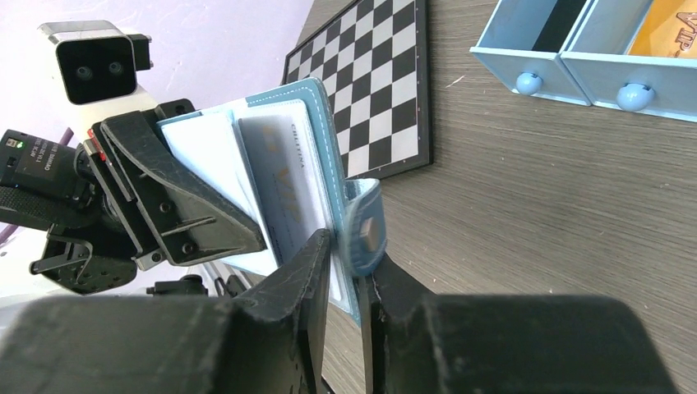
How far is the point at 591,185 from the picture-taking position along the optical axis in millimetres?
267

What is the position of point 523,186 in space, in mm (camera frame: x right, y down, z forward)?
(149, -10, 304)

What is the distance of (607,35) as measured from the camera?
9.73 inches

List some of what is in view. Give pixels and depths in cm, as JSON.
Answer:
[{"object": "pale card", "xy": [283, 198], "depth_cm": 16.1}, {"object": "card holder", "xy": [325, 132], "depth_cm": 12.6}]

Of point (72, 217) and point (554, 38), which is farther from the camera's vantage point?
point (554, 38)

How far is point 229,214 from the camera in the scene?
7.58 inches

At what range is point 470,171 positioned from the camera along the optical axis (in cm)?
34.6

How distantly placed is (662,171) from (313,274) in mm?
267

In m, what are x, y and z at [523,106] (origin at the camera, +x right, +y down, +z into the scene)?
(0.158, -0.084, 0.324)

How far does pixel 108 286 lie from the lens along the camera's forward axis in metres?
0.326

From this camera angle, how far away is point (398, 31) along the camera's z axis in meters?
0.447

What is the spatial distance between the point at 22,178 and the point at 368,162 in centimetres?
30.9

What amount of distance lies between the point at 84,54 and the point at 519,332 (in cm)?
26.1

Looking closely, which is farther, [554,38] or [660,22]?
[554,38]

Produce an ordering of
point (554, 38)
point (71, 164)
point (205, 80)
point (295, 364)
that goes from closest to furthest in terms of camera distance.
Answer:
point (295, 364), point (71, 164), point (554, 38), point (205, 80)

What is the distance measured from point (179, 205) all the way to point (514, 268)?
259 millimetres

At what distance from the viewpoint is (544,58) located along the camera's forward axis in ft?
0.787

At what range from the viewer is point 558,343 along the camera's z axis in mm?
31
